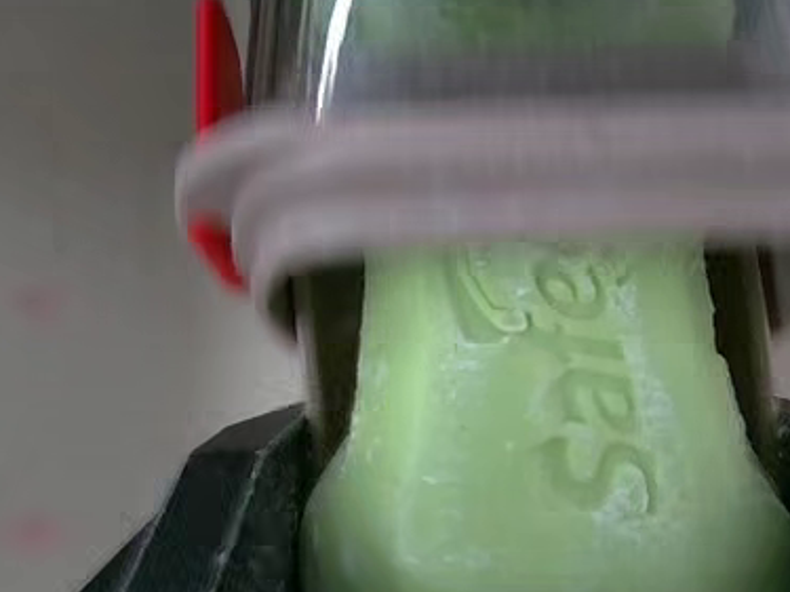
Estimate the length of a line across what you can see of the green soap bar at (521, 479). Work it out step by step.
Physical size ≈ 4.4 cm
Edges: (313, 497), (754, 460)
Size in pixels = √((754 − 313)² + (497 − 460)²) = 443 px
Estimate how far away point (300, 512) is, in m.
0.087
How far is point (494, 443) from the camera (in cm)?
7.8
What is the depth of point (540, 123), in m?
0.076
